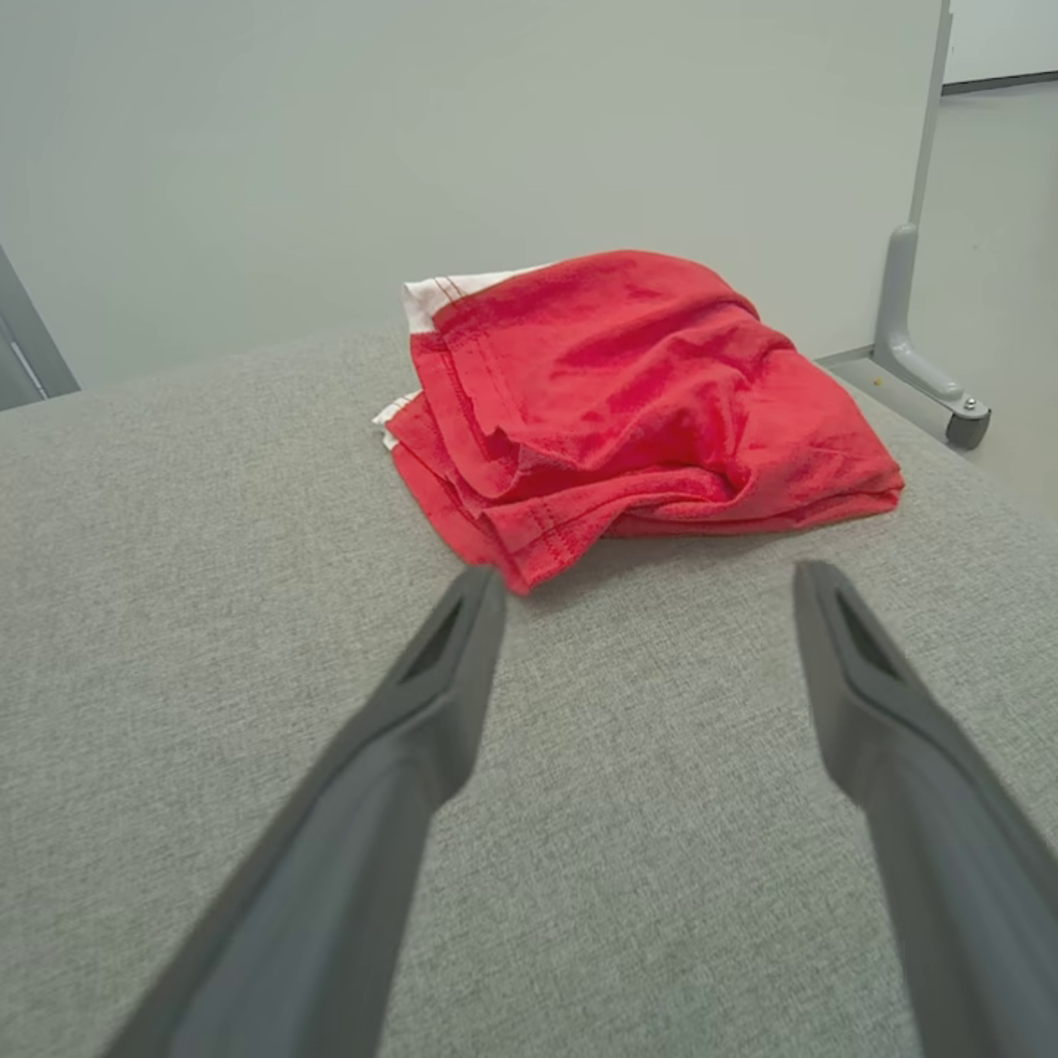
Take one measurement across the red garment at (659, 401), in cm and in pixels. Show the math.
Physical size ~ 18.4 cm
Endpoints: (395, 461), (815, 366)
Size in pixels = sqrt((815 - 395)**2 + (461 - 366)**2) = 431 px
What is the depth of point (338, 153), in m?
0.652
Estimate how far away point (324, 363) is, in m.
0.404
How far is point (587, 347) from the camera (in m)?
0.290
